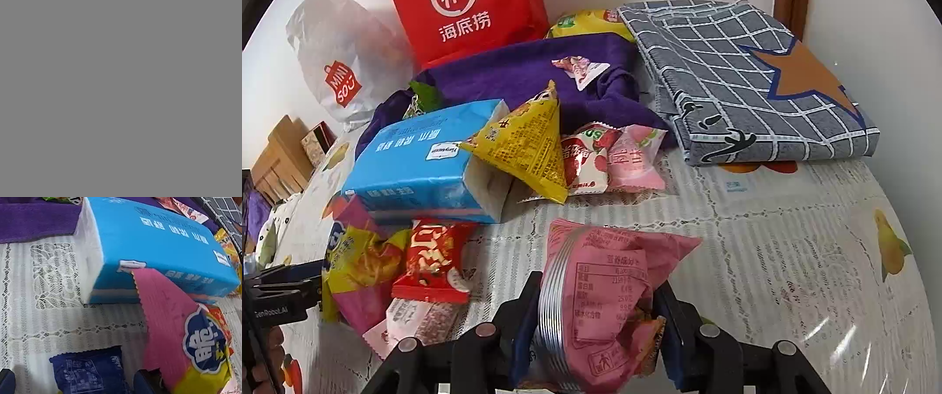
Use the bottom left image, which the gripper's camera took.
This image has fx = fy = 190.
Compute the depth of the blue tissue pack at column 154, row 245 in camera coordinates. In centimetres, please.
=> 13.1
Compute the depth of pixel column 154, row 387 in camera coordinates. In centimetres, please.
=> 9.1
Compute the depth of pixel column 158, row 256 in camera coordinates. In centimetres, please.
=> 12.7
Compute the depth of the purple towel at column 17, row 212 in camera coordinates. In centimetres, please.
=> 14.5
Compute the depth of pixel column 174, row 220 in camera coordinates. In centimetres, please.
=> 16.8
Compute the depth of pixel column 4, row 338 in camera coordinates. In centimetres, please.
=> 11.0
